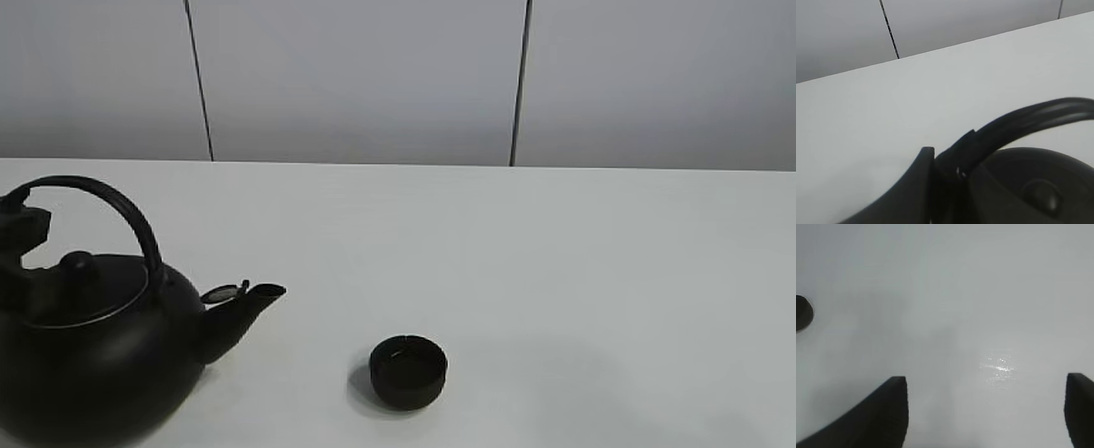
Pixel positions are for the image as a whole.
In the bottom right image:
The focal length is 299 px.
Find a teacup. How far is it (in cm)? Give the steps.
Pixel: (796, 313)
Endpoints: (800, 295), (800, 330)
Size in pixels = 330 - 295 = 35 px
Real size ≈ 4.5 cm
Distance = focal length × real size / size in pixels = 299 × 4.5 / 35 = 38.4 cm
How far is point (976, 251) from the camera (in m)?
0.487
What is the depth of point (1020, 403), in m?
0.349
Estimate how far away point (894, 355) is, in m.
0.377
